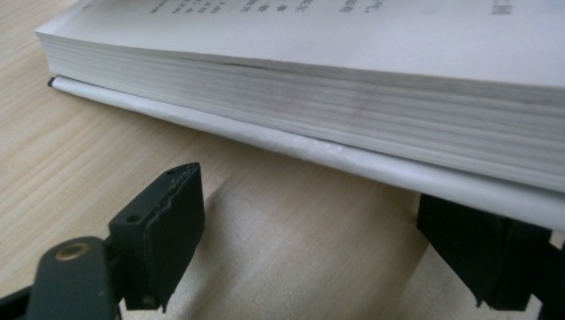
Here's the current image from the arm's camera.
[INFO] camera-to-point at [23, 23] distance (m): 0.155
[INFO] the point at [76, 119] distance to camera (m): 0.129
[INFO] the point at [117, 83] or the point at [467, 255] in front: point at [467, 255]
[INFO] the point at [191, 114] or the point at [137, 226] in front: point at [137, 226]
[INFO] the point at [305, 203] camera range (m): 0.110
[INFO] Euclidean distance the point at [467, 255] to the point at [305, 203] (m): 0.054
